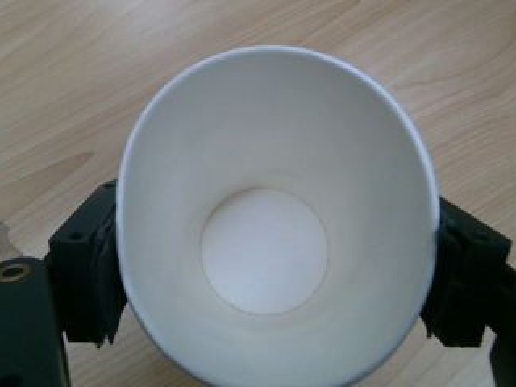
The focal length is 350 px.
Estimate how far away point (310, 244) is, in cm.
12.7
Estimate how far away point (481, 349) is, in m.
0.147
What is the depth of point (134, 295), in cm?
7.3
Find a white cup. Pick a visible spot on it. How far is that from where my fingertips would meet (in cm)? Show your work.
Where the fingertips would meet: at (253, 199), depth ≈ 11.2 cm
White cup: at (278, 197), depth ≈ 13.4 cm
Forward = object depth - fingertip depth = 13.4 - 11.2 = 2.2 cm
Right of the fingertips ≈ 1.1 cm
Down from the fingertips ≈ -0.1 cm
Total distance = sqrt(forward^2 + right^2 + down^2) = sqrt(2.2^2 + 1.1^2 + (-0.1)^2) = 2.5 cm
